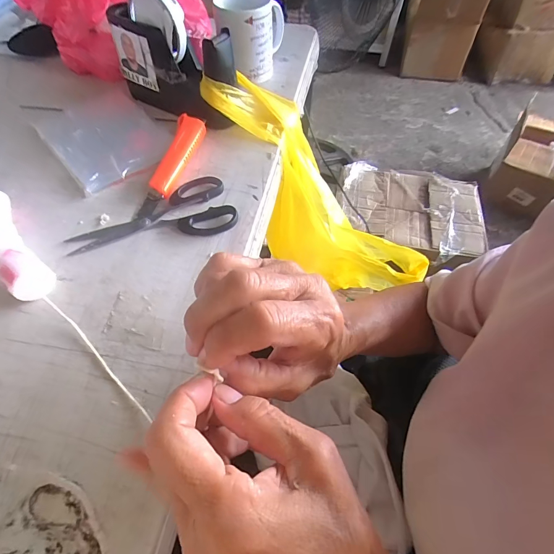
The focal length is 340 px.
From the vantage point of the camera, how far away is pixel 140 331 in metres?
0.301

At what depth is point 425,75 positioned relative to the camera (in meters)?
1.790

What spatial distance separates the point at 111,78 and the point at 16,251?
14.53 inches

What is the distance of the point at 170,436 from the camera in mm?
133

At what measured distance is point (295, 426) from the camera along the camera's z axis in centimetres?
15.7

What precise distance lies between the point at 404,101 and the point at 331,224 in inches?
64.92

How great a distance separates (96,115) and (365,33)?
2.666ft

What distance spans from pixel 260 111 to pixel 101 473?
43.3 centimetres

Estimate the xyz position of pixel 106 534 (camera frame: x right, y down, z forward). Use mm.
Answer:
(-112, 168, 226)

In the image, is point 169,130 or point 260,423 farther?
point 169,130

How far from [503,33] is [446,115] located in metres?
0.435

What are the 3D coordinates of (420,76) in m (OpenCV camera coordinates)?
(0.748, -1.046, 1.803)

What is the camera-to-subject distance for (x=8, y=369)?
0.935ft

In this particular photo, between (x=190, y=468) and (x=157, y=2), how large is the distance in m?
0.491

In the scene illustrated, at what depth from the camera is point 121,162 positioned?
0.423 meters

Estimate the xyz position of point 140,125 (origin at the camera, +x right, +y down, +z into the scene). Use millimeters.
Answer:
(-189, -210, 478)

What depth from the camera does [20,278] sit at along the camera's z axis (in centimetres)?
29.5

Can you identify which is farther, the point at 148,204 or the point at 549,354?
the point at 148,204

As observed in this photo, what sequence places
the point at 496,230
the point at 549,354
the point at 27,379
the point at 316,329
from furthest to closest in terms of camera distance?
the point at 496,230, the point at 27,379, the point at 549,354, the point at 316,329

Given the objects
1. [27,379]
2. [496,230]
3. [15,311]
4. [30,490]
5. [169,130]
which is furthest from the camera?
[496,230]

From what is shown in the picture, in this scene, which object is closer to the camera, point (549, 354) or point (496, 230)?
point (549, 354)

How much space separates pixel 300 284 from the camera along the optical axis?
7.23 inches

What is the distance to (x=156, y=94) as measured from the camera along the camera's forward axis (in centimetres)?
47.8
